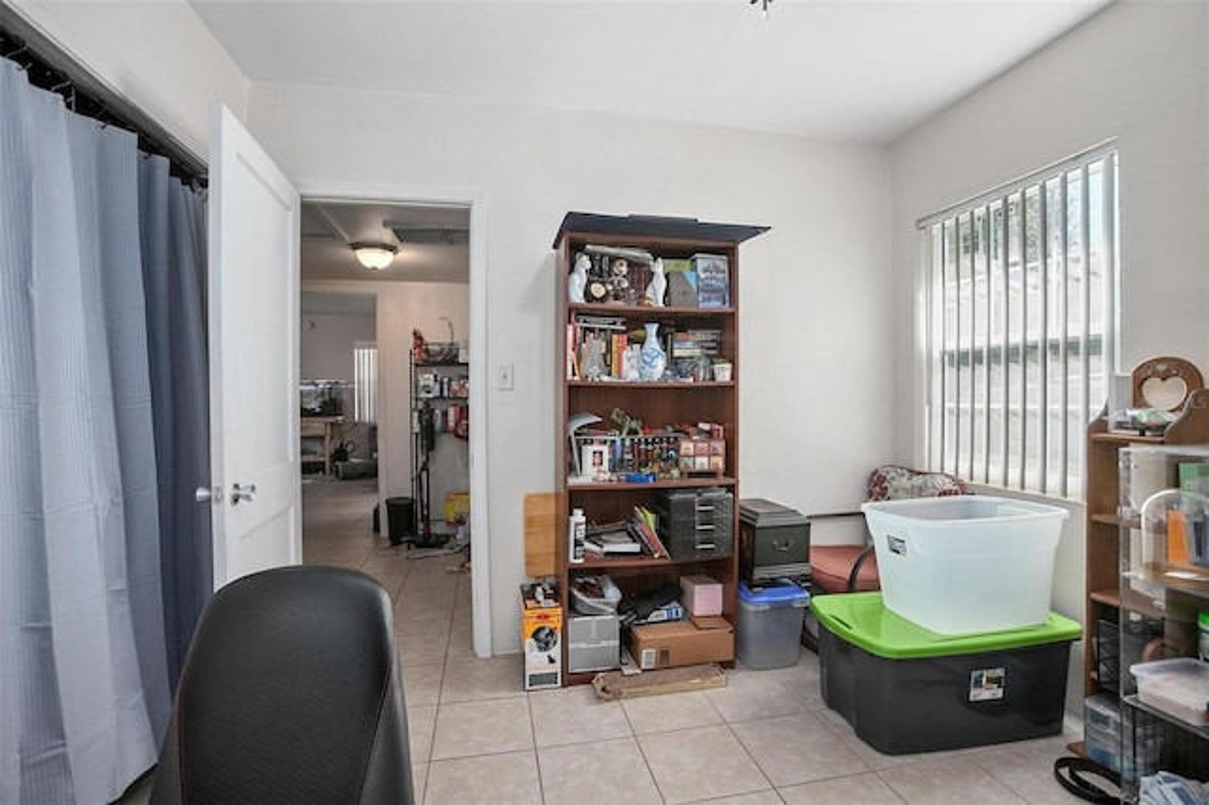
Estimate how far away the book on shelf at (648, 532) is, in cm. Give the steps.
Endpoints: (638, 506), (657, 559)
Actual span: about 26.1 cm
Span in the image = sqrt((657 - 638)^2 + (559 - 506)^2) = 56 px
Focal length: about 560 px
Distance from the camera = focal length * actual span / span in the image = 560 * 26.1 / 56 = 261.0 cm
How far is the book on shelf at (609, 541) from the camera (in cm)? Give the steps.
Endpoints: (584, 544), (640, 543)
Actual span: about 25.6 cm
Span in the image = sqrt((640 - 584)^2 + (544 - 543)^2) = 56 px
Distance from the camera = focal length * actual span / span in the image = 560 * 25.6 / 56 = 256.0 cm
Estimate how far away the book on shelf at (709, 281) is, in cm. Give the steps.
Endpoints: (711, 253), (713, 308)
Actual span: about 25.4 cm
Span in the image = sqrt((713 - 711)^2 + (308 - 253)^2) = 55 px
Distance from the camera = focal length * actual span / span in the image = 560 * 25.4 / 55 = 258.6 cm
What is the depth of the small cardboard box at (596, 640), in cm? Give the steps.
Endpoints: (593, 615), (593, 672)
Actual span: about 24.9 cm
Span in the image = 672 - 615 = 57 px
Distance from the camera = focal length * actual span / span in the image = 560 * 24.9 / 57 = 244.6 cm
